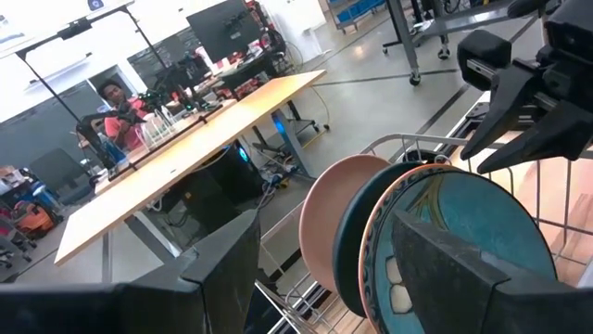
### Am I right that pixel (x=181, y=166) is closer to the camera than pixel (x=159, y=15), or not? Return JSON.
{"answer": true}

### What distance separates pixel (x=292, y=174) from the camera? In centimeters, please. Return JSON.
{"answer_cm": 268}

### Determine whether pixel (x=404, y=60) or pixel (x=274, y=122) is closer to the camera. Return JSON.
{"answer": "pixel (x=274, y=122)"}

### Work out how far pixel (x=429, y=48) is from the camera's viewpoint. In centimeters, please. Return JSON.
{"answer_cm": 367}

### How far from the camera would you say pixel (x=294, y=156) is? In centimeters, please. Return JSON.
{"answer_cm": 238}

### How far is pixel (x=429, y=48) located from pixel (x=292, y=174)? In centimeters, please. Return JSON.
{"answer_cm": 248}

